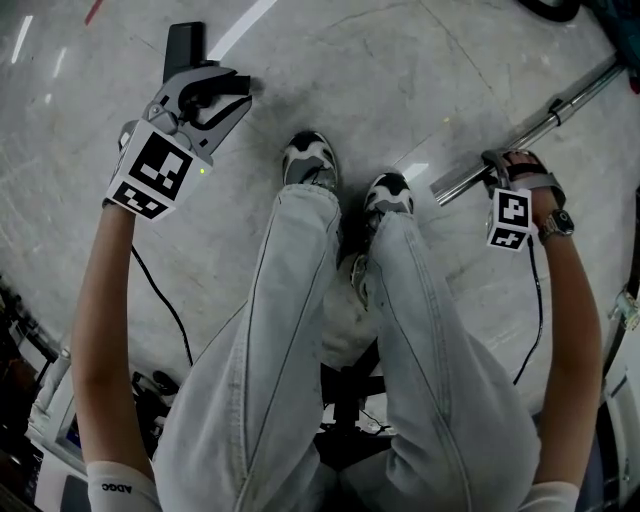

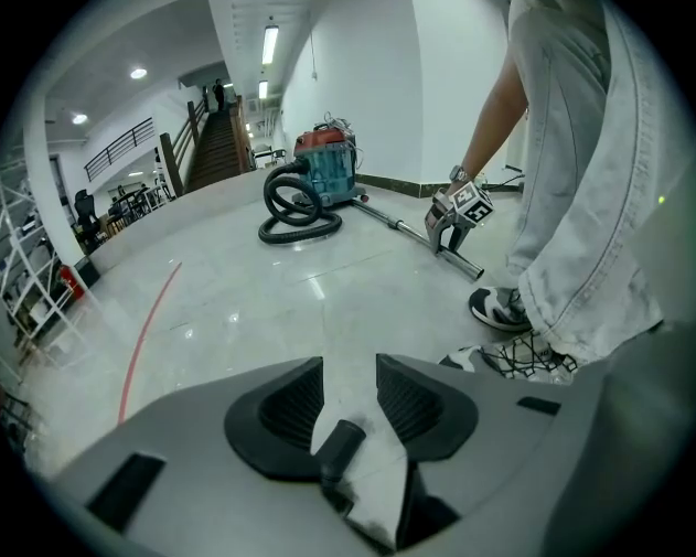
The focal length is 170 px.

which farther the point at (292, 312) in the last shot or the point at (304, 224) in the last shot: point at (304, 224) in the last shot
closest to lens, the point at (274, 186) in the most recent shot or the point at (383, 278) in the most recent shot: point at (383, 278) in the most recent shot
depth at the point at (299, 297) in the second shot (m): 0.383
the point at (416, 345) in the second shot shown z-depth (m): 0.266
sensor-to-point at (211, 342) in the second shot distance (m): 0.292
